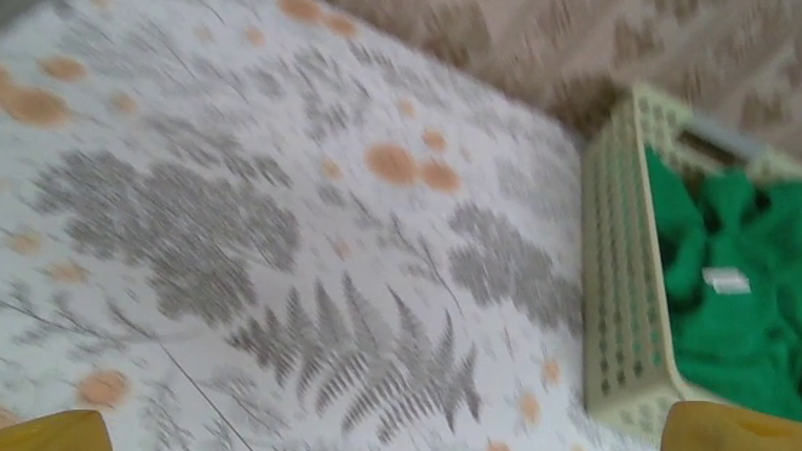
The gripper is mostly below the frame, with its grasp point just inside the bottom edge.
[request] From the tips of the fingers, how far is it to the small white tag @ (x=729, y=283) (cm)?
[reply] Approximately 35.0 centimeters.
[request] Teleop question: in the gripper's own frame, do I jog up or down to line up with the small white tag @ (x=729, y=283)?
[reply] Down.
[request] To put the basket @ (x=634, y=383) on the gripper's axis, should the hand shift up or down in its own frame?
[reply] Down.
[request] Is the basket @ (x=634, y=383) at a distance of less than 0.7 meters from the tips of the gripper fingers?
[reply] Yes
